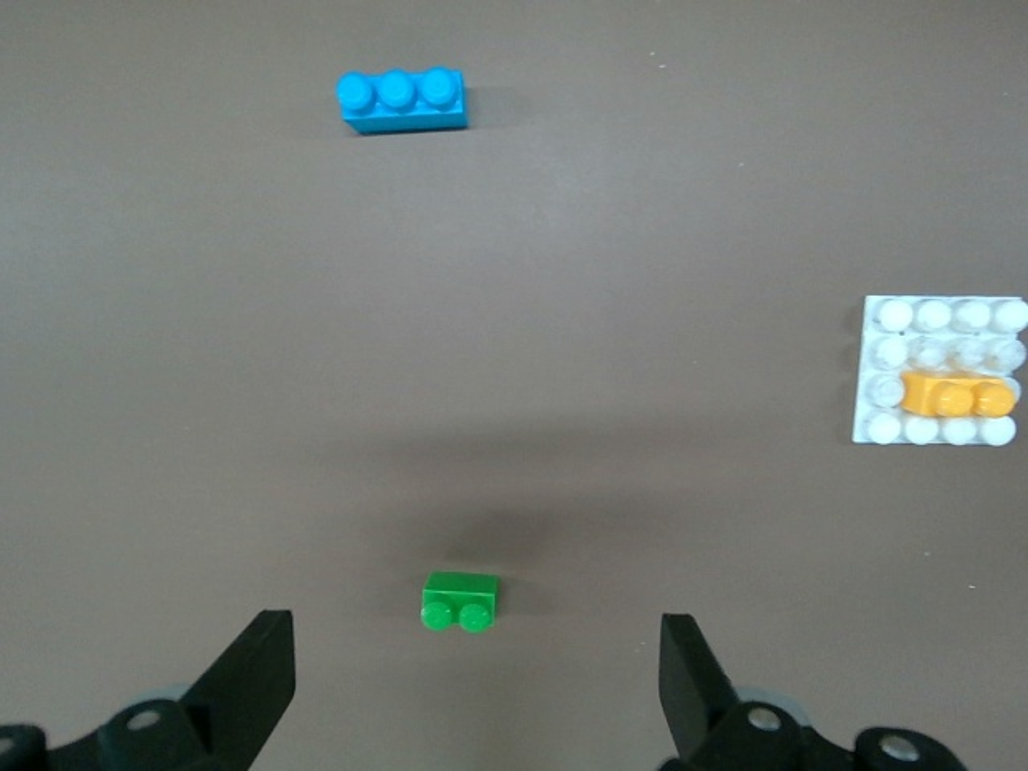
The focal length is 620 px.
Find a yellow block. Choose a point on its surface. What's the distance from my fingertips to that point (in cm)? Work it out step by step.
Where the fingertips would meet: pixel (479, 627), depth ~ 16.4 cm
Yellow block: pixel (934, 394), depth ~ 49.3 cm
Forward = object depth - fingertip depth = 49.3 - 16.4 = 32.9 cm
Right of the fingertips ~ 34.2 cm
Down from the fingertips ~ -6.1 cm
Straight-line distance = sqrt(forward**2 + right**2 + down**2) = sqrt(32.9**2 + 34.2**2 + (-6.1)**2) = 47.8 cm
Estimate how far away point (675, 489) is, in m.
0.555
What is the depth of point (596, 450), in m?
0.552
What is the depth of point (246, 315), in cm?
54.2
